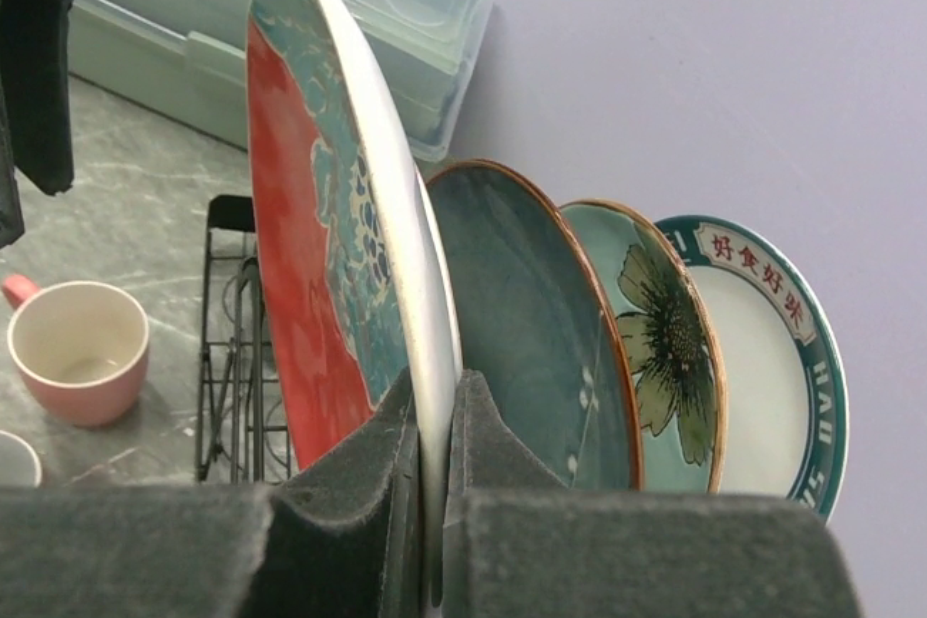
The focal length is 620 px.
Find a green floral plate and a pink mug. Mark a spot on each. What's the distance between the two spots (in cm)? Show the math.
Green floral plate: pixel (669, 341), depth ≈ 26.0 cm
Pink mug: pixel (79, 322), depth ≈ 46.2 cm
Offset across the image ≈ 37.9 cm
Depth offset = 46.2 - 26.0 = 20.2 cm
Straight-line distance = sqrt(offset across the image^2 + depth offset^2) = sqrt(37.9^2 + 20.2^2) = 42.9 cm
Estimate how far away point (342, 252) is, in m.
0.208
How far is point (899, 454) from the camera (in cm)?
57.1
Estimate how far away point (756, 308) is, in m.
0.301
